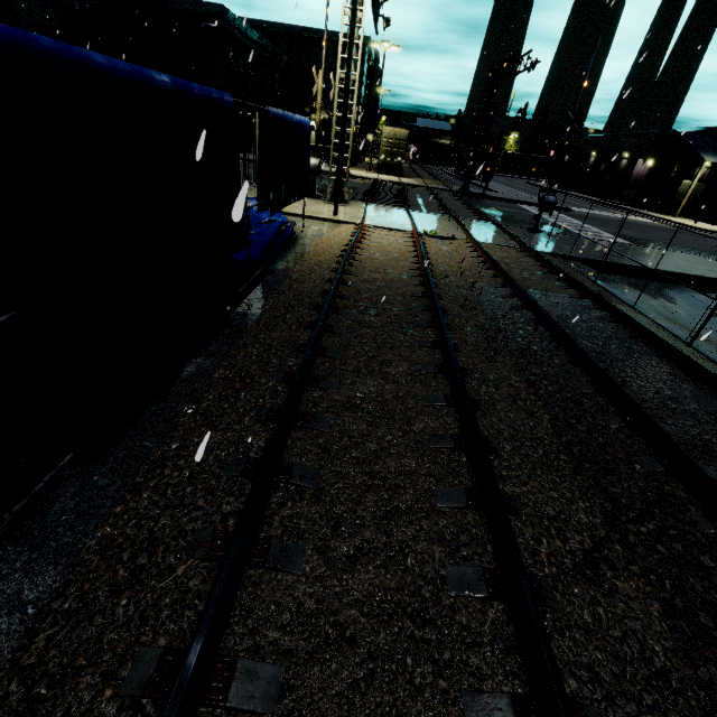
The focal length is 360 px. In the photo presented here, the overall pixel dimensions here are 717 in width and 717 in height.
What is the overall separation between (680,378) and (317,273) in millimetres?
7161

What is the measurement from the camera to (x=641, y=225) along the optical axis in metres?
29.6

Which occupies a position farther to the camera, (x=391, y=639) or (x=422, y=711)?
(x=391, y=639)

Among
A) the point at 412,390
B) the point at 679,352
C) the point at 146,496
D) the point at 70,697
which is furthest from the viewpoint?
the point at 679,352

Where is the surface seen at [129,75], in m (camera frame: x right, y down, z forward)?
(-1.99, -2.46, 3.12)

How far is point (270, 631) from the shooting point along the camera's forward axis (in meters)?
2.30

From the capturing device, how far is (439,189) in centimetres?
3159

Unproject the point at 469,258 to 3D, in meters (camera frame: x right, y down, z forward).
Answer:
(3.61, -3.25, 11.62)

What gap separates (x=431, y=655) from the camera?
231 centimetres

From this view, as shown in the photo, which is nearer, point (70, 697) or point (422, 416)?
point (70, 697)

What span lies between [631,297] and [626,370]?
235 inches

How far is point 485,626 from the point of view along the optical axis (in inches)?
97.7

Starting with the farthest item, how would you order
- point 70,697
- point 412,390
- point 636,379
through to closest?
1. point 636,379
2. point 412,390
3. point 70,697

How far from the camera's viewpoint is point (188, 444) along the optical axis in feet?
11.8

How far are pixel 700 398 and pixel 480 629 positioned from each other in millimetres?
5682

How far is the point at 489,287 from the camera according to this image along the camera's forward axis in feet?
30.4

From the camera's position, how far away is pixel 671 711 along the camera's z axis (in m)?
2.27

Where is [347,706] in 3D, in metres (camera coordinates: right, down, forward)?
(-0.06, 1.99, 2.05)

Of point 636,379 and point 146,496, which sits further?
point 636,379

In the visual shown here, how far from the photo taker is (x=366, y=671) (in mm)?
2195

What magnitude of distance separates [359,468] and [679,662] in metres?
2.71

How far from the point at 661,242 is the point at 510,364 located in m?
24.5

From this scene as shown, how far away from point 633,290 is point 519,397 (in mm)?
9437
